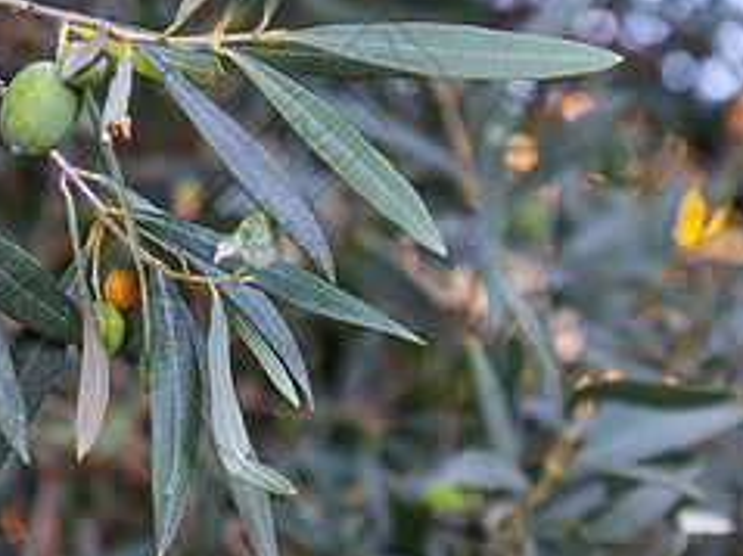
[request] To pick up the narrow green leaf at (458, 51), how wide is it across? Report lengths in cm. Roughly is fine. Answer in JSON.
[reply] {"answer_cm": 1}
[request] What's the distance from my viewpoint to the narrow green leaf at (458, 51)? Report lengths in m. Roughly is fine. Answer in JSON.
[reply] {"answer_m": 0.41}
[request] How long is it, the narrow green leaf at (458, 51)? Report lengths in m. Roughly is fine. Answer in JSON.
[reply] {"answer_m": 0.07}
